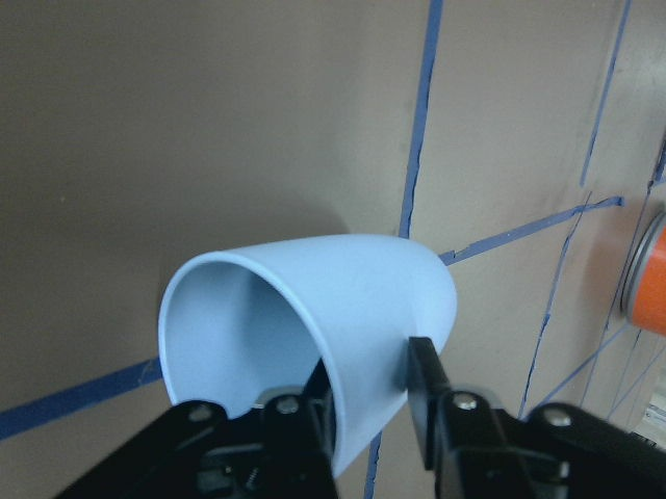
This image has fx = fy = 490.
the spot at 153,127 depth from viewpoint ... 15 centimeters
nearer item, the spot at 325,173 vs the spot at 557,277 ... The spot at 325,173
camera range to the spot at 122,73 ... 14 centimeters
the spot at 258,421 distance to camera ... 10 centimeters
proximity winner the spot at 301,267 vs the spot at 469,150 ... The spot at 301,267
straight-line distance the spot at 122,73 to the spot at 557,277 ... 42 centimeters
